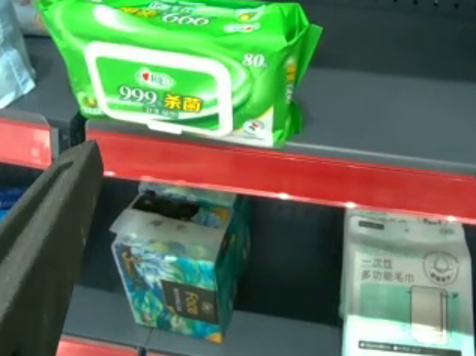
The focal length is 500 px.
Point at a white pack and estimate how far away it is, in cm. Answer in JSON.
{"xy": [409, 287], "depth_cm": 69.8}
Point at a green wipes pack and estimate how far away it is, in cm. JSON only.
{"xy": [188, 62], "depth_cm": 35.4}
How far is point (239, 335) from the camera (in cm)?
75.8
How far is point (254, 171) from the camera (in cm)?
42.4
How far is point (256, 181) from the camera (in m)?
0.431
